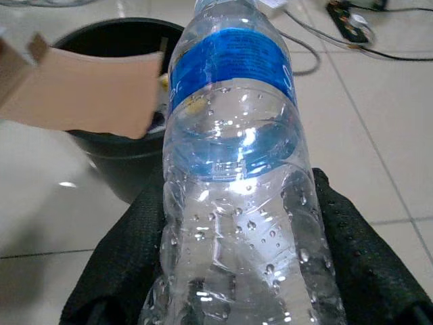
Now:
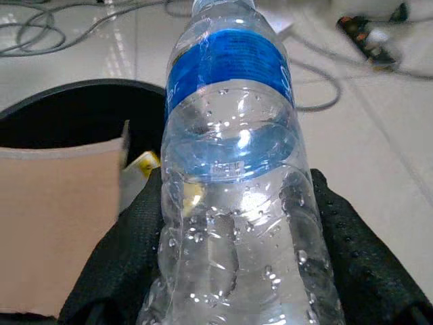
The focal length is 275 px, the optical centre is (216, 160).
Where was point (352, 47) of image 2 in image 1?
[334, 26]
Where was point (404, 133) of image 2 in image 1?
[365, 98]
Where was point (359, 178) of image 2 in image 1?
[324, 127]
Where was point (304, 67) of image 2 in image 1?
[292, 40]
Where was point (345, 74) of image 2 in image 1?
[325, 48]
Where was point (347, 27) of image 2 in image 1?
[332, 9]
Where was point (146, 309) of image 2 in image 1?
on the gripper
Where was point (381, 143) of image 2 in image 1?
[345, 104]
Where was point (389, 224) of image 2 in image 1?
[341, 160]
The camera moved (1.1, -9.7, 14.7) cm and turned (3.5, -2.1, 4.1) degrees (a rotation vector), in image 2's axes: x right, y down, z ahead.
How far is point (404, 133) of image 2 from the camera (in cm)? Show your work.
Same point in image 1: (365, 98)
Lens distortion: small
Without the rotation = (365, 98) rotated by (-3.5, 2.1, -4.1) degrees = (372, 103)
Shift in x = 372 - 404 = -32 px
Pixels from centre = 372 - 216 = 156 px
Depth = (focal length * move right - pixels from centre * move ahead) / shift = (275 * 1.1 - 156 * 14.7) / (-32) = (302.5 - 2293.2) / (-32) = -1990.7 / (-32) = 62.2 cm
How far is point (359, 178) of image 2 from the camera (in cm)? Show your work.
Same point in image 1: (324, 127)
Lens distortion: small
Without the rotation = (324, 127) rotated by (-3.5, 2.1, -4.1) degrees = (333, 136)
Shift in y = 136 - 178 = -42 px
Pixels from centre = 136 - 160 = -24 px
Depth = (focal length * move down - pixels from centre * move ahead) / shift = (275 * (-9.7) - (-24) * 14.7) / (-42) = (-2667.5 - (-352.8)) / (-42) = -2314.7 / (-42) = 55.1 cm
